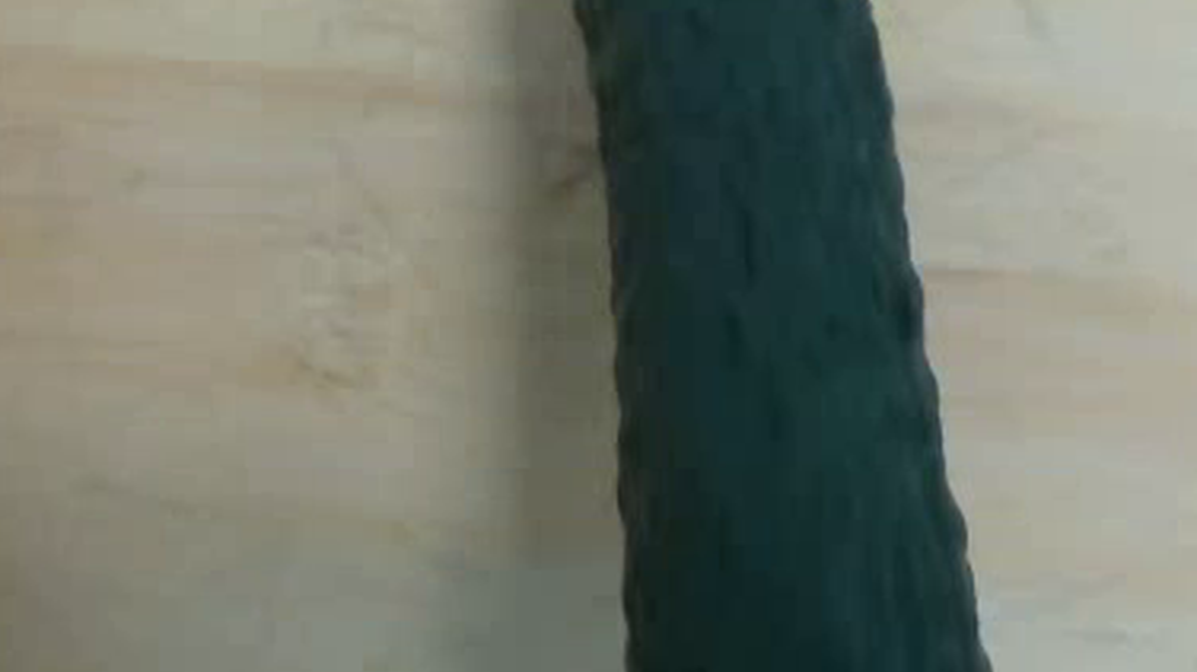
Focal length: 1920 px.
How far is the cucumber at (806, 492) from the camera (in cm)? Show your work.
Real size ~ 3.0 cm
Endpoints: (626, 520), (943, 472)
Size in the image = sqrt((943 - 626)**2 + (520 - 472)**2) = 321 px
Distance from the camera = focal length * real size / size in the image = 1920 * 3.0 / 321 = 17.9 cm
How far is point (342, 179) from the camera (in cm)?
25.5
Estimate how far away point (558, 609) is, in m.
0.24
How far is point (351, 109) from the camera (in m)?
0.26
